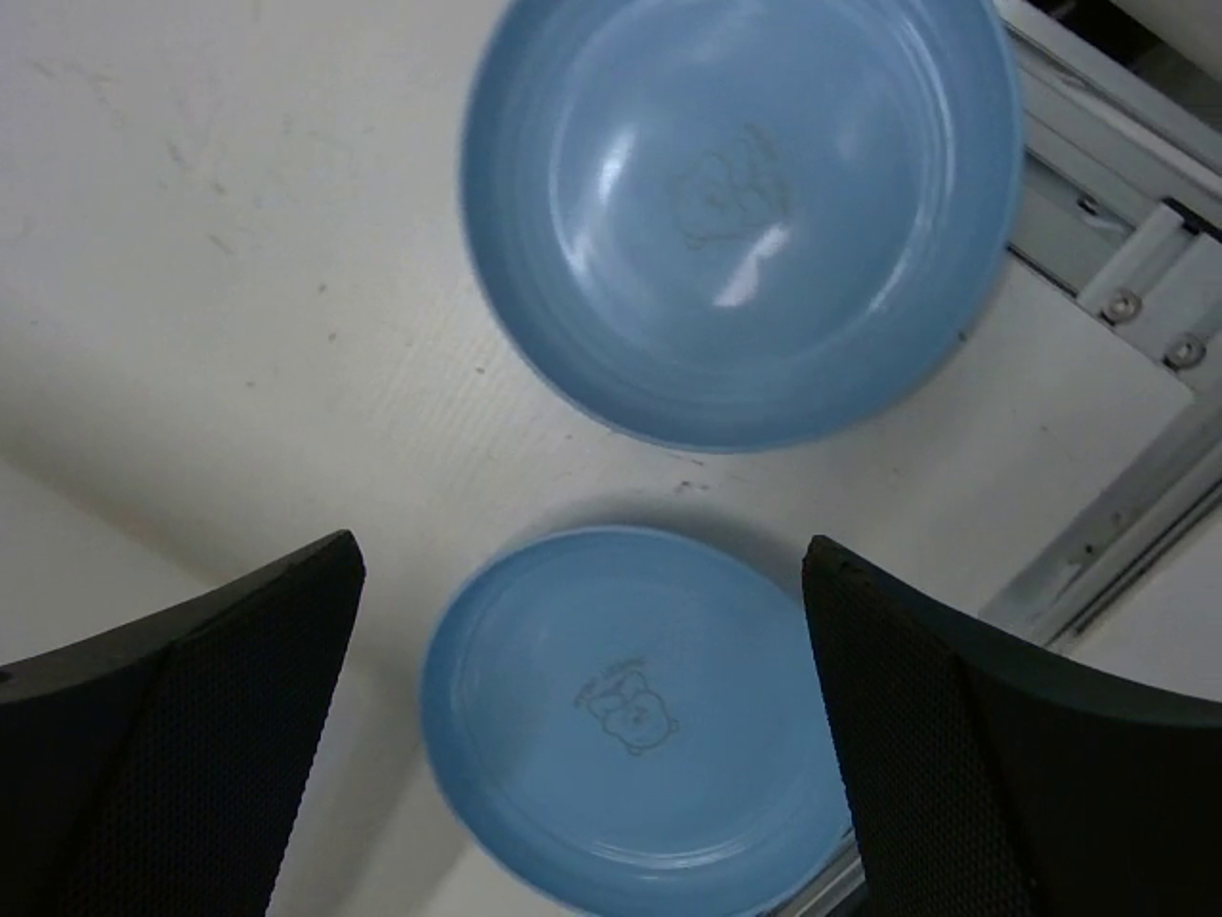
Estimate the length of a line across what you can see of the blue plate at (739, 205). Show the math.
True size ≈ 19.4 cm
Edge pixels: (466, 225), (1009, 225)
Size in the image = 1009 − 466 = 543 px
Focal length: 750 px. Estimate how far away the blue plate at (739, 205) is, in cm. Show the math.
Depth = focal length × true size / size in the image = 750 × 19.4 / 543 = 26.8 cm
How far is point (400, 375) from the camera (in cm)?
33.8
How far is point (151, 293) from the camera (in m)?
0.36
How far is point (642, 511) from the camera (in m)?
0.33
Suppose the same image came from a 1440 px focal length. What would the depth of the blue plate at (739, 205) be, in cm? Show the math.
Depth = focal length × true size / size in the image = 1440 × 19.4 / 543 = 51.4 cm
